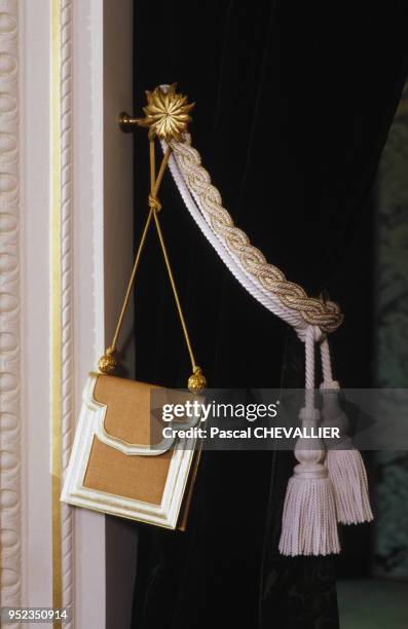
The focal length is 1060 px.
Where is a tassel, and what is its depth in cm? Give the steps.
Position in the image: (343, 453)
Opposite edges: (323, 340), (358, 523)
Apparent span = sqrt((358 - 323)**2 + (523 - 340)**2) = 186 px
True span ~ 24.0 cm
Distance from the camera = focal length * true span / apparent span = 1060 * 24.0 / 186 = 136.8 cm
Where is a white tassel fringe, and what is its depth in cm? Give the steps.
Position in the image: (309, 501)
Opposite edges: (308, 554), (309, 408)
Apparent span = sqrt((309 - 308)**2 + (554 - 408)**2) = 146 px
True span ~ 18.4 cm
Distance from the camera = focal length * true span / apparent span = 1060 * 18.4 / 146 = 133.6 cm
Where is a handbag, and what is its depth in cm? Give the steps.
Position in the image: (132, 427)
Opposite edges: (128, 516), (153, 137)
Apparent span = sqrt((153 - 128)**2 + (516 - 137)**2) = 380 px
True span ~ 48.5 cm
Distance from the camera = focal length * true span / apparent span = 1060 * 48.5 / 380 = 135.3 cm
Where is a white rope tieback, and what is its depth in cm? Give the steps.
Position in the image: (243, 249)
Opposite edges: (162, 142), (323, 331)
Apparent span = sqrt((323 - 162)**2 + (331 - 142)**2) = 248 px
True span ~ 32.1 cm
Distance from the camera = focal length * true span / apparent span = 1060 * 32.1 / 248 = 137.2 cm
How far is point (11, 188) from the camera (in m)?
1.406
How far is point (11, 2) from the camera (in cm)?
140.1
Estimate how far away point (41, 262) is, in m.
1.410
